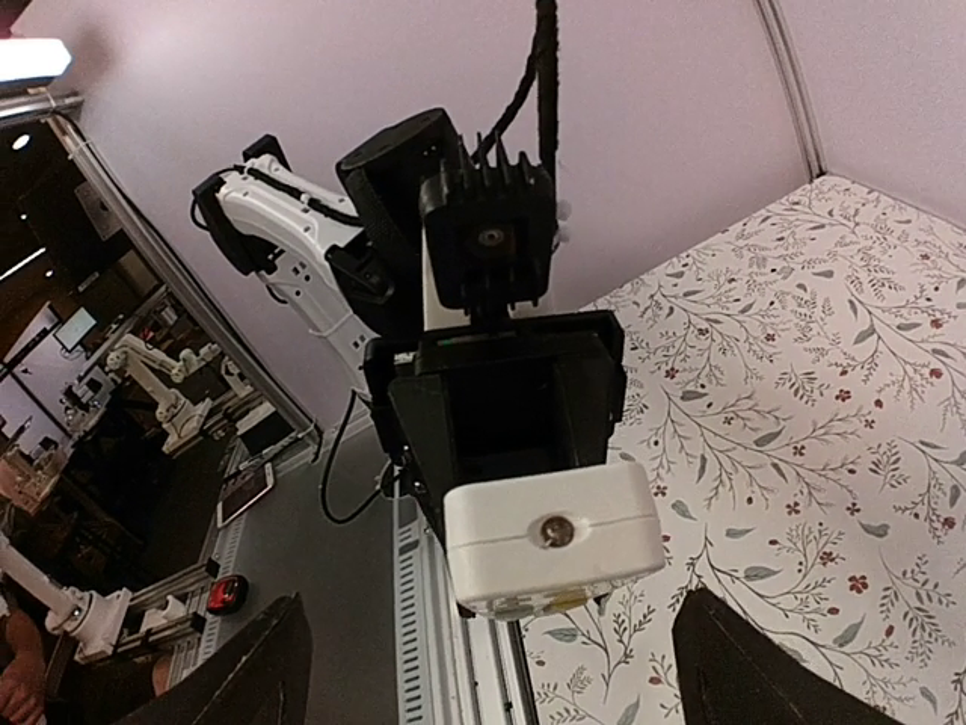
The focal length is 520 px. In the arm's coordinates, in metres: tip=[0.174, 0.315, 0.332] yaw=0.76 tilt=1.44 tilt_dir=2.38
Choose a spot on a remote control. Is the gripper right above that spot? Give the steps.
Remote control: pixel (553, 536)
Spot straight below the gripper: below the image
Error right in the image: about 0.020 m
Error up in the image: about 0.003 m
Image right, in the arm's axes = (cos(yaw), sin(yaw)) = (cos(0.76), sin(0.76)) = (0.725, 0.689)
Image up, in the arm's axes = (-sin(yaw), cos(yaw)) = (-0.689, 0.725)
Move = error right * image right + error up * image up = 0.020 * (0.725, 0.689) + 0.003 * (-0.689, 0.725) = (0.012, 0.016) m
Goal = tip + move = (0.174, 0.315) + (0.012, 0.016) = (0.186, 0.331) m
Length of the move = sqrt(0.012^2 + 0.016^2) = 0.02000 m
Lined up (within 0.02 m)? 0.02000 >= 0.02, so no
